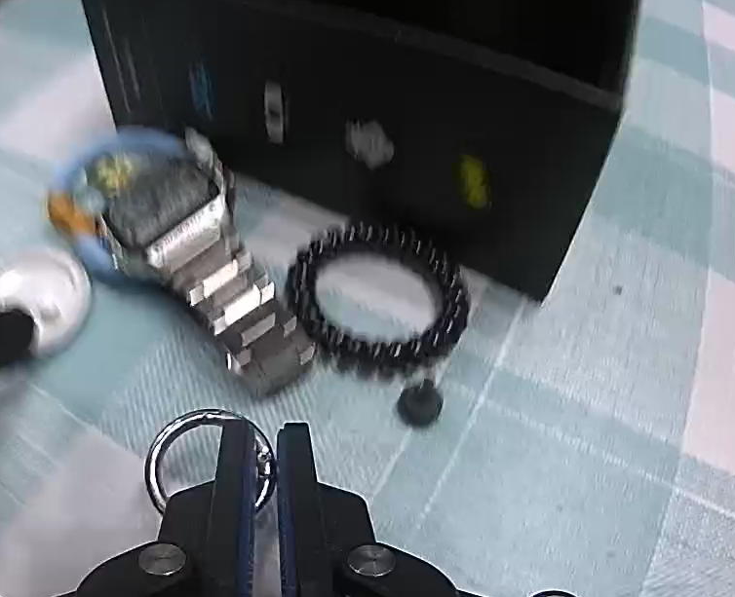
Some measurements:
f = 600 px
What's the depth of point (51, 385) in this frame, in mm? 153 mm
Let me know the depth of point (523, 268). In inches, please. 7 in
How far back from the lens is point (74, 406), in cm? 15 cm
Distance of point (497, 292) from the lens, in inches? 7 in
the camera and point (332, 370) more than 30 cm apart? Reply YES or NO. NO
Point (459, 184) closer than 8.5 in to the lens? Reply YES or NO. YES
